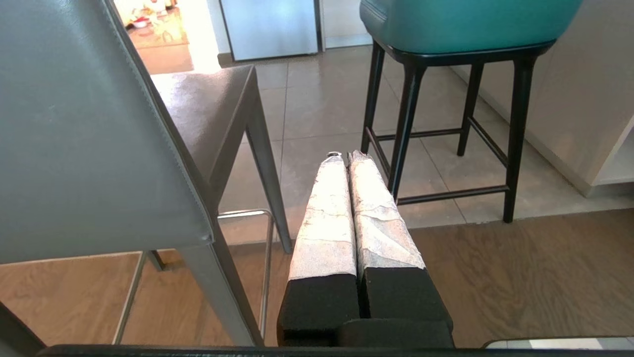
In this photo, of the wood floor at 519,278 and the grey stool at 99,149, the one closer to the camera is the grey stool.
